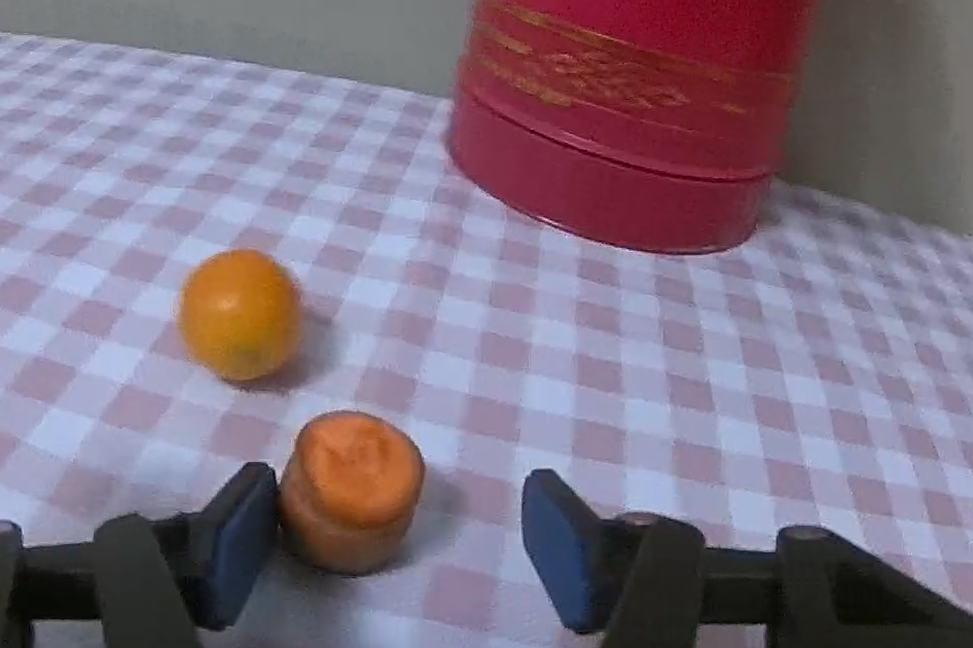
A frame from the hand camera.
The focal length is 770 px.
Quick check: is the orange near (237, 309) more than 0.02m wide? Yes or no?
yes
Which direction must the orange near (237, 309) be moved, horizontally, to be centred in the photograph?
right
